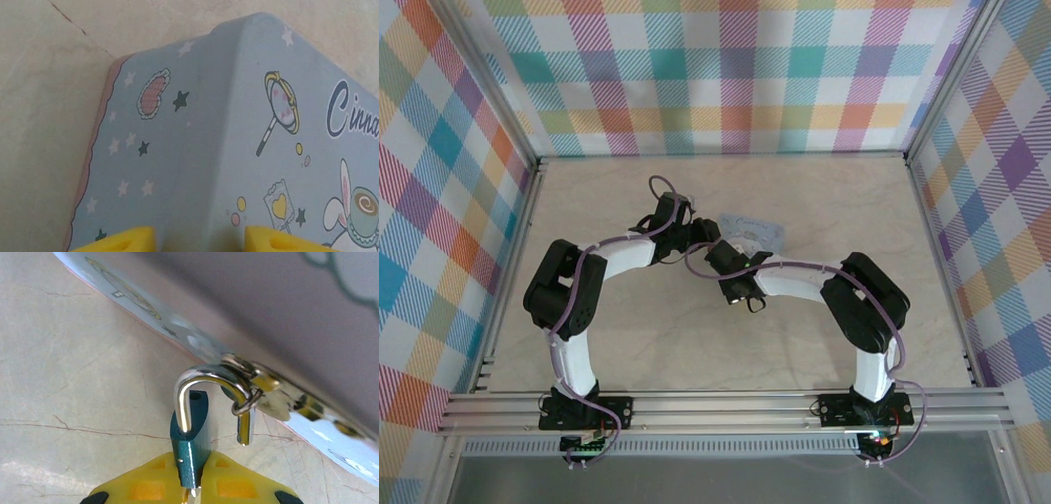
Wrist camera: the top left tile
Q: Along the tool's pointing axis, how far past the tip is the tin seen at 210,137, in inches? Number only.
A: 0.4
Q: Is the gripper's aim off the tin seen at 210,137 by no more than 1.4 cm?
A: no
